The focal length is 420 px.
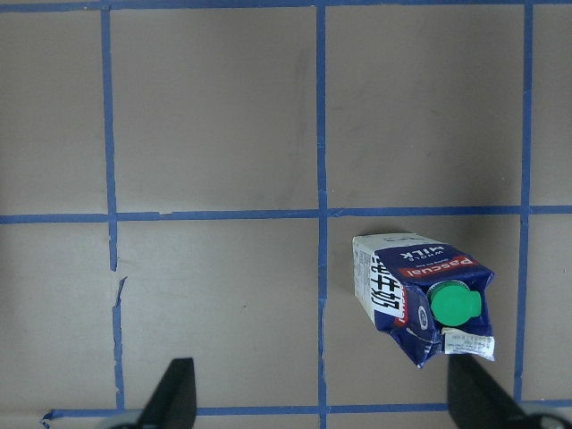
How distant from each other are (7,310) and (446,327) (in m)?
0.487

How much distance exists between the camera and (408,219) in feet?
1.591

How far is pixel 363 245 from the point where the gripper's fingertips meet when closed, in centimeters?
27.4

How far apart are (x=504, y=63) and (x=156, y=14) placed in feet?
1.300

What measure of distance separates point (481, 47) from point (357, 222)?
0.241 metres

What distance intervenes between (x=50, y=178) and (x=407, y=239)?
0.404m

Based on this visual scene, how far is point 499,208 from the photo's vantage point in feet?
1.590

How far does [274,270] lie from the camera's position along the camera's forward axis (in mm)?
488

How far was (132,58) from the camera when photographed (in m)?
0.468

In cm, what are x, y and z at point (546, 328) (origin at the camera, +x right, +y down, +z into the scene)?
(31.0, 13.7, 49.7)

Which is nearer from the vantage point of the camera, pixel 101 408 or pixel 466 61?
pixel 466 61

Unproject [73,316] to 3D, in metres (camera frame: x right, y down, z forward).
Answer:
(-0.254, 0.121, 0.492)

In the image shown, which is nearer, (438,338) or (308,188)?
(438,338)

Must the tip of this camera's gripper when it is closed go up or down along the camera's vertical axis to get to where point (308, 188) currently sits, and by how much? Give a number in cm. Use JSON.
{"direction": "up", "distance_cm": 8.8}

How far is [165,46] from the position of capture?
46.7cm

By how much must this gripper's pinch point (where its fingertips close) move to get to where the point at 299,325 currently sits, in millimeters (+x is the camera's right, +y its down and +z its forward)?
(2, 74, 334)

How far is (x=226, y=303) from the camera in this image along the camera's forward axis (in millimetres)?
491

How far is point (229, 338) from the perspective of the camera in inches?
19.46

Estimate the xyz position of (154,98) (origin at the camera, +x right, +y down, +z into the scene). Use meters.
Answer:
(-0.152, -0.131, 0.472)

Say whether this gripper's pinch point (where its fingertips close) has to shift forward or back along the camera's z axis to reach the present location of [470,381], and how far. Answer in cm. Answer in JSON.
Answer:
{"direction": "back", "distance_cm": 3.4}

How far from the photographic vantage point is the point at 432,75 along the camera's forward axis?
0.471 metres

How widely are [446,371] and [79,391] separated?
0.442m

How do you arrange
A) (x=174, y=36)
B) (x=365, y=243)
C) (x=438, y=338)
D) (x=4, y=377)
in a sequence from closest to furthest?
(x=438, y=338), (x=365, y=243), (x=174, y=36), (x=4, y=377)

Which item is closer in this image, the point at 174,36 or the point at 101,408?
the point at 174,36

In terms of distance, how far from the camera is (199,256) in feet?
1.596

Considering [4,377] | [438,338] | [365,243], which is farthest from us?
[4,377]

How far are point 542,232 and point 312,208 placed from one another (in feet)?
0.895
